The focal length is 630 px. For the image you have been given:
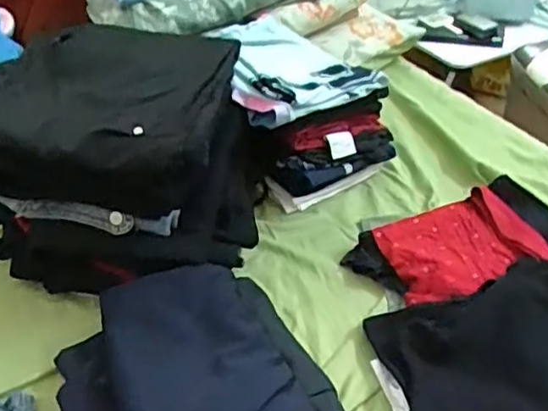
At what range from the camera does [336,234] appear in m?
0.956

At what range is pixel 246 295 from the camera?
2.693 feet

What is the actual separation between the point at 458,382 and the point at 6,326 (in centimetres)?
61.5

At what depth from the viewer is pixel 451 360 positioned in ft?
2.378

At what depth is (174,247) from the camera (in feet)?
2.780

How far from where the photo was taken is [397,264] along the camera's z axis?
841 mm

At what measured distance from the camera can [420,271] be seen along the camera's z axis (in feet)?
2.706

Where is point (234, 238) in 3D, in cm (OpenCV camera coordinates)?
(-5.6, 4.7, 89.5)

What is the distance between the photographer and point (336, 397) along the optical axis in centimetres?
72.1

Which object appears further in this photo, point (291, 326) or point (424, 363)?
point (291, 326)

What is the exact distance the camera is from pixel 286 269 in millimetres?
909

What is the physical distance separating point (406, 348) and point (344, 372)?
82 mm

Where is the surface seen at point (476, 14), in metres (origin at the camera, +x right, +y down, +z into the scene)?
(0.610, -0.575, 1.928)

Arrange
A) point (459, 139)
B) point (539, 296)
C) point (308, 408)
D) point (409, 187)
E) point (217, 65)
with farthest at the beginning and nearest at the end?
point (459, 139), point (409, 187), point (217, 65), point (539, 296), point (308, 408)

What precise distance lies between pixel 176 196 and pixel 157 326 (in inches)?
6.30

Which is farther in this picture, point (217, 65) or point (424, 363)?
point (217, 65)

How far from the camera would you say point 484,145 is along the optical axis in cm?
113.3

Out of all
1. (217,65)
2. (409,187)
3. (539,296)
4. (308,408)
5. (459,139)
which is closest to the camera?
(308,408)

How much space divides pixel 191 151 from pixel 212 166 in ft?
0.199

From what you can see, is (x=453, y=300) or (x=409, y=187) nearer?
(x=453, y=300)

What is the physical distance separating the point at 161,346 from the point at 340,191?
40.4cm

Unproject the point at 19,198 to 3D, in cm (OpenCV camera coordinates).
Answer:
(-32.3, -0.9, 78.9)

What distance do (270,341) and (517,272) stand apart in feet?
0.998
